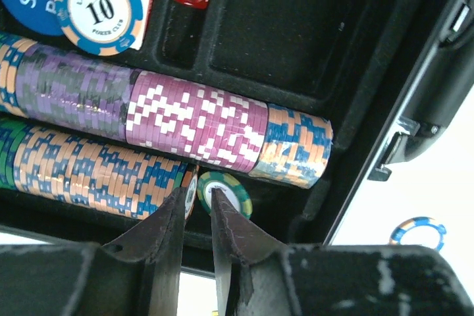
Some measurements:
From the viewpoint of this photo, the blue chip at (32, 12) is 5 inches away.
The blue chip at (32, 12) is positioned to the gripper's left.
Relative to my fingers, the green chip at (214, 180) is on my right.
